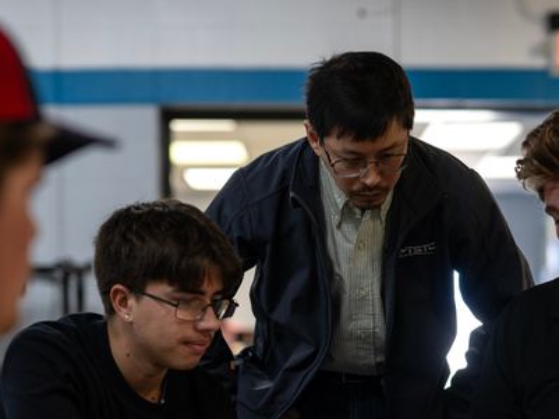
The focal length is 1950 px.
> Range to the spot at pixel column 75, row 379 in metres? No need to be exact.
2.9 metres.
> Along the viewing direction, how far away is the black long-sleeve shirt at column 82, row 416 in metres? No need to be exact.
2.9 metres.
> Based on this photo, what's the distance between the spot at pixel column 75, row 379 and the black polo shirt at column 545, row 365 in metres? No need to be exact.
0.7 metres.
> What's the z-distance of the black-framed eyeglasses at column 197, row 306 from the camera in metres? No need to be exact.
3.0 metres.
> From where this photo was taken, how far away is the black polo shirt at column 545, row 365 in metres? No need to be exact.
2.9 metres.
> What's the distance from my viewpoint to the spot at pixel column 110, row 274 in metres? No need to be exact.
3.0 metres.
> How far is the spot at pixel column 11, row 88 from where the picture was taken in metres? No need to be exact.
1.8 metres.
